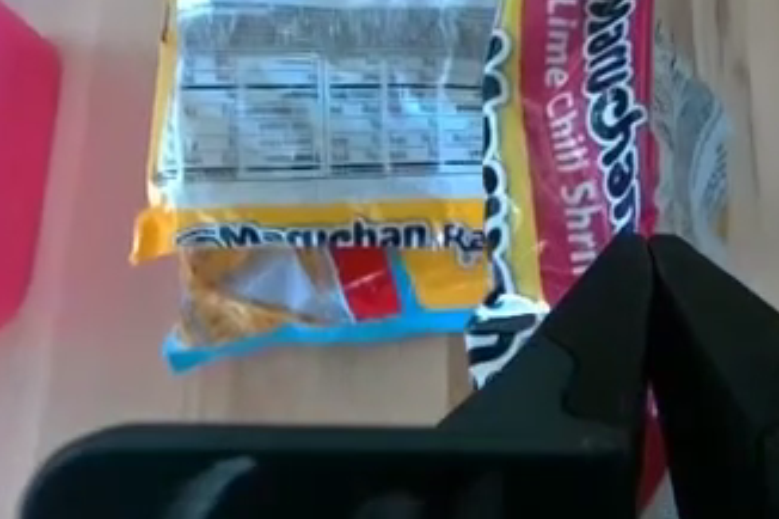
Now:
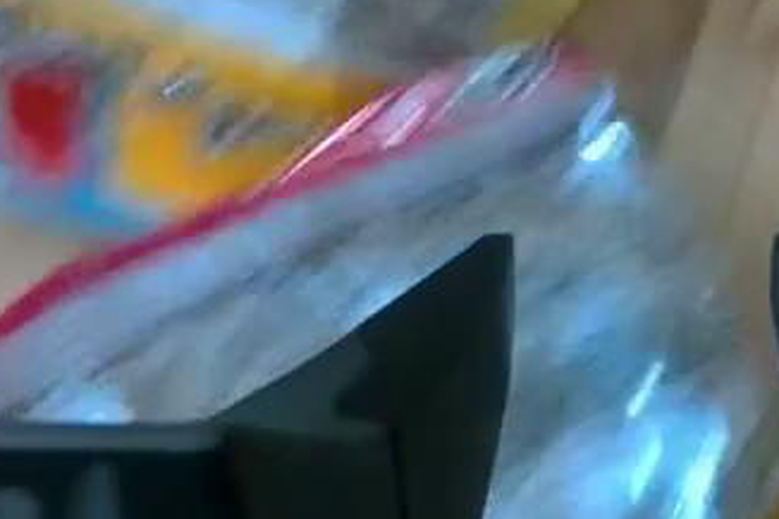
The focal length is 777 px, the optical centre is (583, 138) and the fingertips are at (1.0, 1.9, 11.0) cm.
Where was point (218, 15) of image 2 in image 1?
[457, 186]
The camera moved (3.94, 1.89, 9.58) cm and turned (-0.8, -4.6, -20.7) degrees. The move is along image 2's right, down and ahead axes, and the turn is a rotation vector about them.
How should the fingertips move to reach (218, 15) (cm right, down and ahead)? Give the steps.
Same point in image 1: (457, 186)
Lens distortion: small
Corrected for the turn = (457, 186) rotated by (0.8, 4.6, 20.7) degrees = (512, 139)
Parallax in x = 512 - 218 = 294 px
Pixels from centre = 512 - 583 = -71 px
Depth = (focal length × move right - pixels from centre × move ahead) / parallax = (777 × 3.94 - (-71) × 9.58) / 294 = (3061.38 - (-680.18)) / 294 = 3741.56 / 294 = 12.7 cm
Right of the camera = (x - centre x) × depth / focal length = (218 - 583) × 12.7 / 777 = -6.0 cm
Down from the camera = (y - centre y) × depth / focal length = (15 - 138) × 12.7 / 777 = -2.0 cm
Offset = (right, down, depth) - fingertips = (-6.0, -2.0, 12.7) - (1.0, 1.9, 11.0) = (-7.0, -3.9, 1.7) cm
If I closed now, would that point be between the fingertips? no
